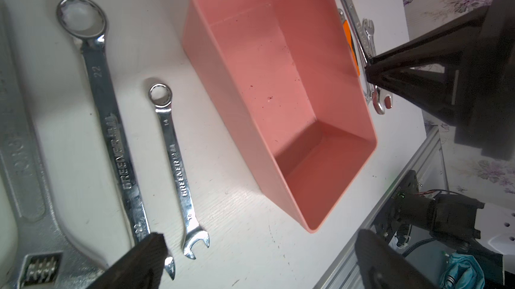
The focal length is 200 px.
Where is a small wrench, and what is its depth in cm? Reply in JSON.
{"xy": [194, 234], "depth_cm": 21.6}
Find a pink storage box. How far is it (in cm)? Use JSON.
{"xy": [266, 47], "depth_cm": 27.0}
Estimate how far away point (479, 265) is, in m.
0.59
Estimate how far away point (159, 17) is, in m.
0.20
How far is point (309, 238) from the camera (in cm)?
32.0
